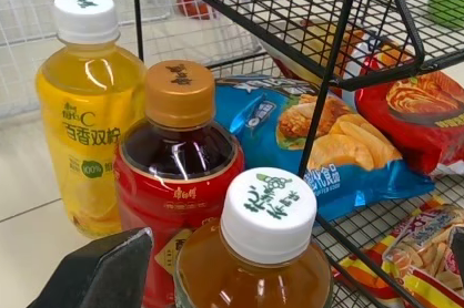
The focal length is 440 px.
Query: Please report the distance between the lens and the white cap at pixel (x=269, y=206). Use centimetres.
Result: 14.0
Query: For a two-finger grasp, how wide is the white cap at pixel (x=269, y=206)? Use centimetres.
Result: 2.9
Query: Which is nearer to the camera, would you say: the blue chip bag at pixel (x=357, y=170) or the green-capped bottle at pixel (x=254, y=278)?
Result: green-capped bottle
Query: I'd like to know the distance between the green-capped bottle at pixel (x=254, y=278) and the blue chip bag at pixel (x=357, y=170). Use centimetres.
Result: 15.5
